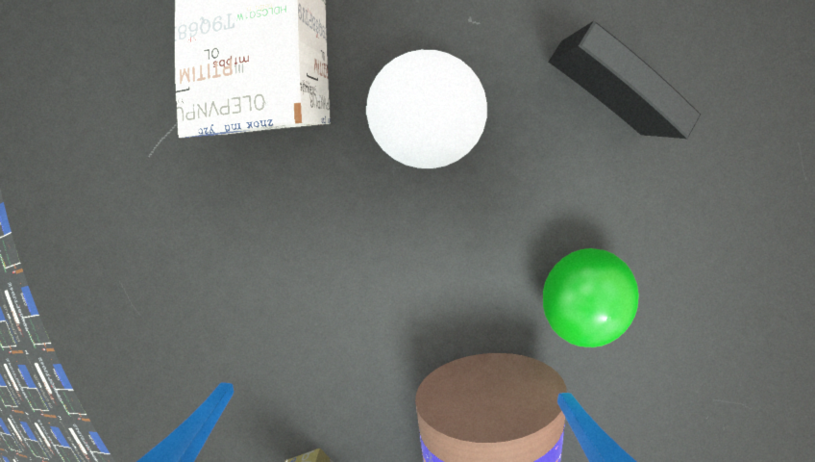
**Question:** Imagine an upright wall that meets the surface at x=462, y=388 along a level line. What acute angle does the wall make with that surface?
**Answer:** 0°

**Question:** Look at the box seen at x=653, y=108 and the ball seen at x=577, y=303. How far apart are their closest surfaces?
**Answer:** 0.05 m

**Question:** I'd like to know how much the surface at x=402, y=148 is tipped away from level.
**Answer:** 49°

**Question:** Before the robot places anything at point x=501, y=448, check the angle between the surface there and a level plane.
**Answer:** 1°

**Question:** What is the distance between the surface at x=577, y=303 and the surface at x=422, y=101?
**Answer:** 0.09 m

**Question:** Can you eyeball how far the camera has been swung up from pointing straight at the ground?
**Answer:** 14°

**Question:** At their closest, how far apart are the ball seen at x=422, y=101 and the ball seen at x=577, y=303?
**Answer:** 0.06 m

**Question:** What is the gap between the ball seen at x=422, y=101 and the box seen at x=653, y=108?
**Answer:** 0.03 m

